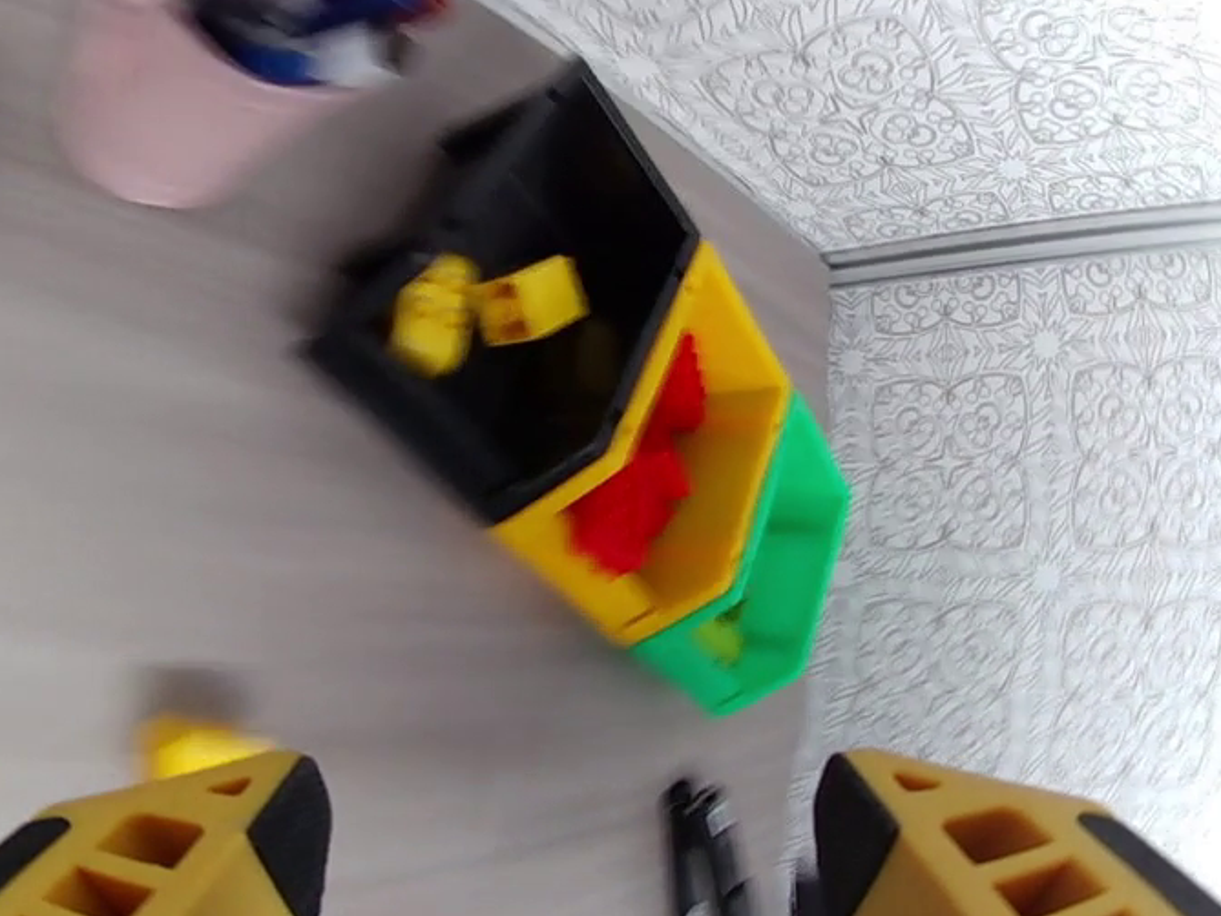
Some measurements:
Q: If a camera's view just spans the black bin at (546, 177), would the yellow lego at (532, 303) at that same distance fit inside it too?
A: Yes.
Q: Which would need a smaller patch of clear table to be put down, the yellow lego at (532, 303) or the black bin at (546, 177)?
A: The yellow lego.
